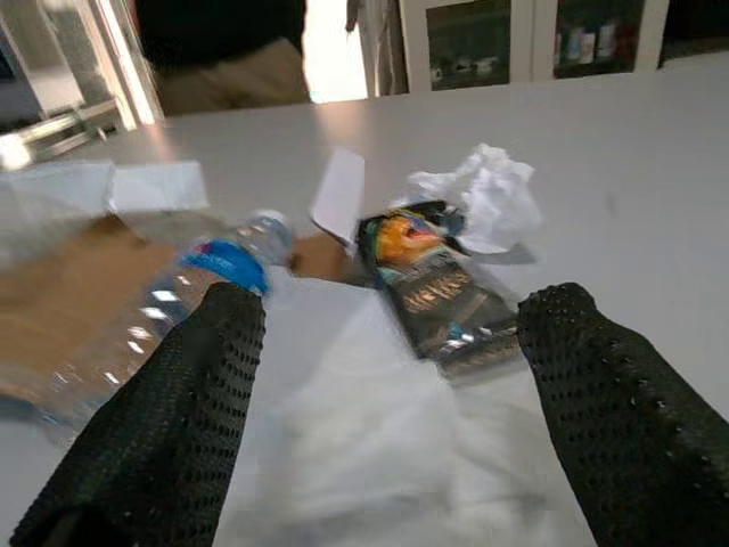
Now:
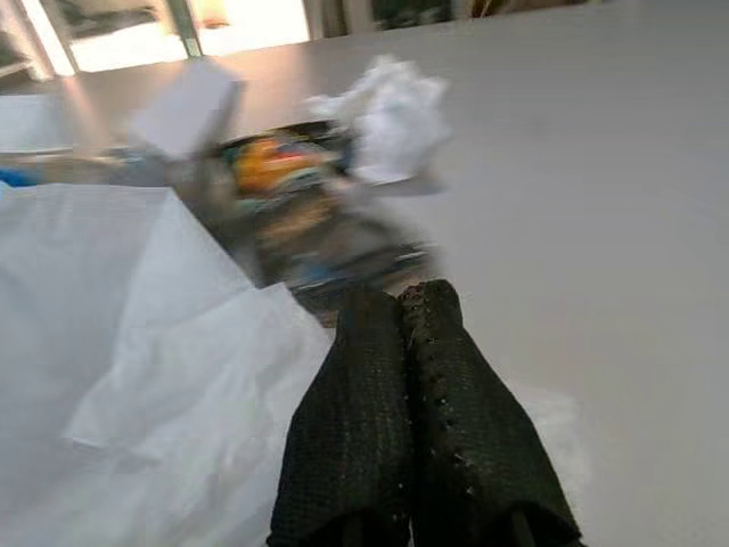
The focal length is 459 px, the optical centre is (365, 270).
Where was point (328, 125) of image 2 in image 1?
[444, 205]
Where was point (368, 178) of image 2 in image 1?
[472, 248]
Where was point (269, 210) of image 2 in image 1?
[411, 280]
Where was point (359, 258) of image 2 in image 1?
[492, 324]
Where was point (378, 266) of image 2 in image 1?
[506, 331]
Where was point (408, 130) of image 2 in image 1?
[507, 210]
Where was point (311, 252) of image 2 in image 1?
[455, 318]
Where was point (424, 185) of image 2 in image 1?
[517, 254]
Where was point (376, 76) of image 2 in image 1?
[476, 161]
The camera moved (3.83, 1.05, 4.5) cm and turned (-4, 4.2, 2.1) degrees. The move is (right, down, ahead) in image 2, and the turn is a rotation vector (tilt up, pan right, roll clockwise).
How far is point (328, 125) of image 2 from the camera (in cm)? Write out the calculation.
In image 1: (444, 205)
Lens distortion: small
Without the rotation = (444, 205) rotated by (4, -4.2, -2.1) degrees = (407, 170)
Disparity in x = 407 − 328 = 79 px
Pixels from centre = 407 − 365 = 42 px
Depth = (focal length × move right − pixels from centre × move ahead) / disparity = (459 × 3.83 − 42 × 4.5) / 79 = (1757.97 − 189) / 79 = 1568.97 / 79 = 19.9 cm
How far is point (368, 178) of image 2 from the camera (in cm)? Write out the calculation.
In image 1: (472, 248)
Lens distortion: small
Without the rotation = (472, 248) rotated by (4, -4.2, -2.1) degrees = (436, 213)
Disparity in x = 436 − 368 = 68 px
Pixels from centre = 436 − 365 = 71 px
Depth = (focal length × move right − pixels from centre × move ahead) / disparity = (459 × 3.83 − 71 × 4.5) / 68 = (1757.97 − 319.5) / 68 = 1438.47 / 68 = 21.2 cm
